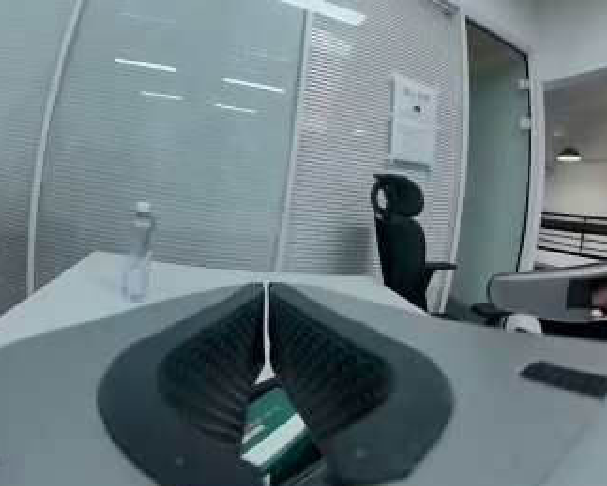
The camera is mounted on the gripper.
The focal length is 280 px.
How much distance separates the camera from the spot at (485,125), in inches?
79.1in.
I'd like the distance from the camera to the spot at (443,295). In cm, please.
175.4cm.
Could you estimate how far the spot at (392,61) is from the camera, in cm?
130.6cm.
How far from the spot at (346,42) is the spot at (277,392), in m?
1.461m.
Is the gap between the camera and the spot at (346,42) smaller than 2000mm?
Yes.
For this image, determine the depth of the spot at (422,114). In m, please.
1.435m.
